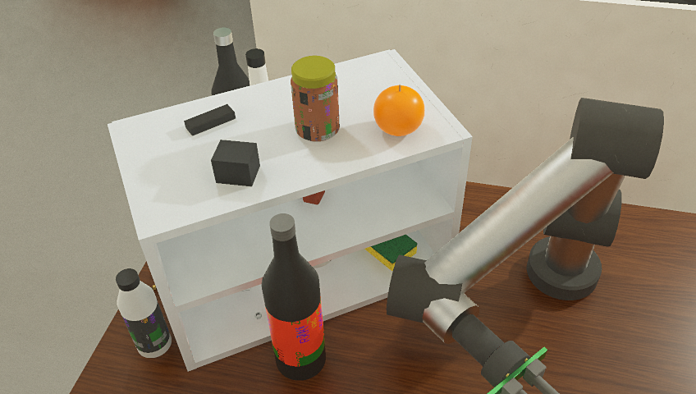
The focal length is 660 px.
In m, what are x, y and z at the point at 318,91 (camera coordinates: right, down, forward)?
(-0.037, -0.134, 0.836)

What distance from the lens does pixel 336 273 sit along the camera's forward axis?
1.094 meters

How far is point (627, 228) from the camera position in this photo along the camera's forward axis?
3.833 feet

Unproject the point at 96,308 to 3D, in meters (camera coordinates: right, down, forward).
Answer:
(-0.795, 0.352, 2.085)

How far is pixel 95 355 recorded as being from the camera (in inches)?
39.77

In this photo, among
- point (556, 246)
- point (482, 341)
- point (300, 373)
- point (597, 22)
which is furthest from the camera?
point (597, 22)

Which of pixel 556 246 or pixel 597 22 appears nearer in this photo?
pixel 556 246

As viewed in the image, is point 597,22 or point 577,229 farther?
point 597,22

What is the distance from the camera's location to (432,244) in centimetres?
111.5

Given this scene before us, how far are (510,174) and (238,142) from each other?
97.1cm

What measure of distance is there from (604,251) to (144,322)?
76.1 cm

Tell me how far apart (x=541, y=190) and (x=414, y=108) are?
192 mm

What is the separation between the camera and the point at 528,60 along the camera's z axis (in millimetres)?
1412

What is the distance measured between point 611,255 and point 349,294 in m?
0.456

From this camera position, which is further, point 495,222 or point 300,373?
point 300,373

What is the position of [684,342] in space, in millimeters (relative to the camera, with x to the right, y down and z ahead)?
(512, 221, 1001)

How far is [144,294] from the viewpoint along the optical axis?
3.035 ft

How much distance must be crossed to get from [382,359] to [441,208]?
0.803 ft

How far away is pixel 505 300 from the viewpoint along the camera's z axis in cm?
106.4

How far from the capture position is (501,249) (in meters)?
0.860

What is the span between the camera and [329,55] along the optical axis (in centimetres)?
152.2

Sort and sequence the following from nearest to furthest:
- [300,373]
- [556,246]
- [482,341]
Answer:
1. [482,341]
2. [300,373]
3. [556,246]

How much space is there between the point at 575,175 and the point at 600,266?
312 mm
